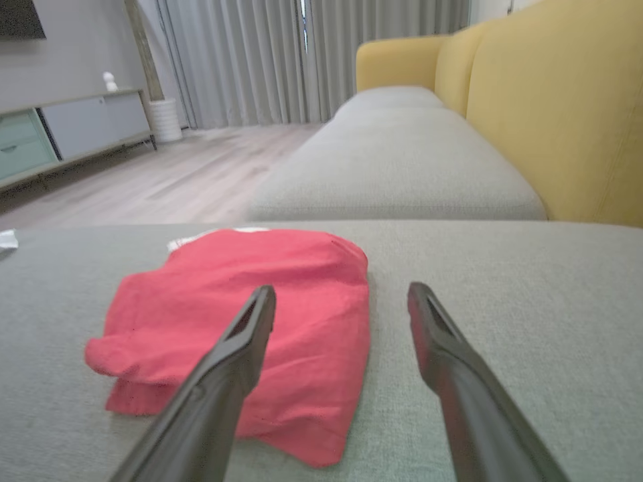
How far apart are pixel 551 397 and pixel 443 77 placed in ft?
7.15

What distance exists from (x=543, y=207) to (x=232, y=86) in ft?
12.12

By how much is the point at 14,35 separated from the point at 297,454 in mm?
3010

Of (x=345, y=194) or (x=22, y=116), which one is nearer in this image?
(x=345, y=194)

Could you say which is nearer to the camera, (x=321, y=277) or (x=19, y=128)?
(x=321, y=277)

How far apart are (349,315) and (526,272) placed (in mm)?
183

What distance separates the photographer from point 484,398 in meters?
0.07

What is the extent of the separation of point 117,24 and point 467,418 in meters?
3.88

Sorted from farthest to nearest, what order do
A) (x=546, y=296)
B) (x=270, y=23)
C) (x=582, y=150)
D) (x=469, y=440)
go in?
(x=270, y=23) > (x=582, y=150) > (x=546, y=296) > (x=469, y=440)

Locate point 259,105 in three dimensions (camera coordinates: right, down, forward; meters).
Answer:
(-0.656, -1.439, 3.668)

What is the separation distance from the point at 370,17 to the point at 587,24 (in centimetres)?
313.2

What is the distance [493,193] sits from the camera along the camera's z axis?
55.5 cm

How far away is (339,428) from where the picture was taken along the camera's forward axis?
158 mm

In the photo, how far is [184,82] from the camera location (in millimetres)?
3702

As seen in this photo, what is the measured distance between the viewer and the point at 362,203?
581 mm

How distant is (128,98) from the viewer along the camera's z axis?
264.6 centimetres

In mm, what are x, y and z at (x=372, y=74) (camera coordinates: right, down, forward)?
(389, -1252, 2569)

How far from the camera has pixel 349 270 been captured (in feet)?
0.76

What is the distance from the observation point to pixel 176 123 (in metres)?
3.24

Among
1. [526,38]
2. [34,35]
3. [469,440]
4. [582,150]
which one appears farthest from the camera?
[34,35]

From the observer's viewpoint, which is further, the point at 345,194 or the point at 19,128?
the point at 19,128

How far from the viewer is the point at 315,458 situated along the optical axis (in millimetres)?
153

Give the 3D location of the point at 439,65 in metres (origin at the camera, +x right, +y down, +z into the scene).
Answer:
(0.769, -1.141, 2.189)
